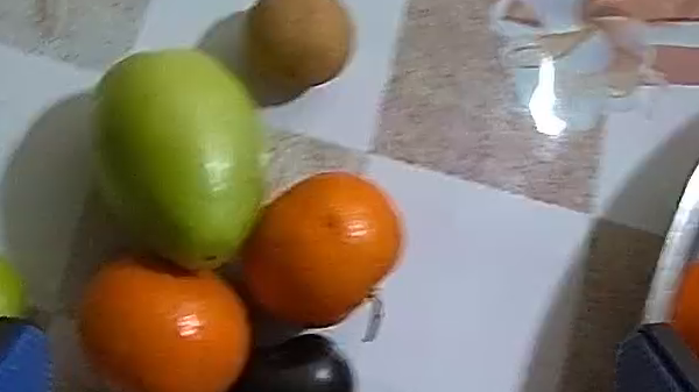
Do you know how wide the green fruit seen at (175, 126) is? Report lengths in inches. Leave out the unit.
1.4
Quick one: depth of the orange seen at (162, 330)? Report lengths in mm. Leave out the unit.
137
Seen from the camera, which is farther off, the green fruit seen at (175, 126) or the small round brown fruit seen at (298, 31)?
small round brown fruit
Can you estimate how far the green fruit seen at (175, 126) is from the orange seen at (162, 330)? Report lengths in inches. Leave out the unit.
1.6
